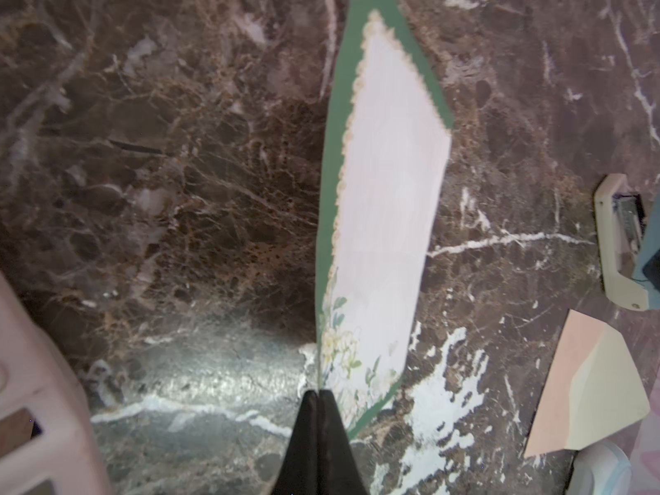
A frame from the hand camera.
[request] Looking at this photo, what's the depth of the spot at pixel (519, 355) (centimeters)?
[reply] approximately 27.8 cm
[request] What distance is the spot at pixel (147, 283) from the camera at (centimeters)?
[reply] approximately 11.3 cm
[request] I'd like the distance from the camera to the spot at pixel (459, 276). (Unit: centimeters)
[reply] approximately 21.3 cm
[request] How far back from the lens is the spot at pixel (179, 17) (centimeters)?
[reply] approximately 10.4 cm
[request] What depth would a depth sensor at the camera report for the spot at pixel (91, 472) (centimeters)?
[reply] approximately 8.6 cm
